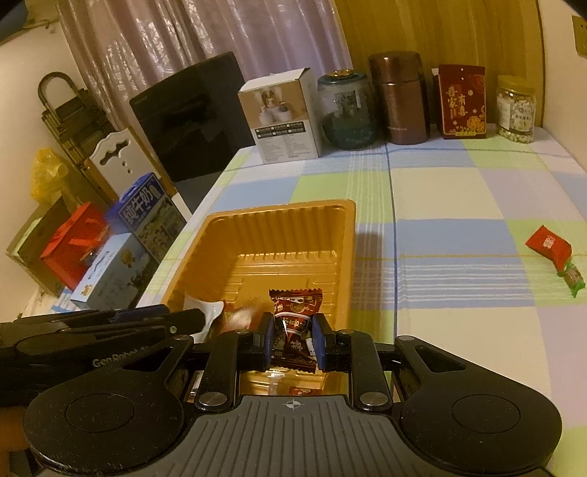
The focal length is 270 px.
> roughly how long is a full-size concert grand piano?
a full-size concert grand is about 2.7 metres long.
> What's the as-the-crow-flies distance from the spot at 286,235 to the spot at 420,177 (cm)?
Approximately 25.9 cm.
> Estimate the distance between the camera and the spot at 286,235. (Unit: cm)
Approximately 37.4 cm.
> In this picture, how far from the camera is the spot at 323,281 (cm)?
Approximately 33.7 cm.
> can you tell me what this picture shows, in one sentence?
a black gripper holds a small dark red wrapped item over an open wooden box on a pastel checked table, with jars and boxes along the back.
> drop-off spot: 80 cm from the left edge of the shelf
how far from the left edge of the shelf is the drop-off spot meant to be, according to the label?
the label says it should be 80 cm from the left edge of the shelf.
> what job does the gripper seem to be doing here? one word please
packing
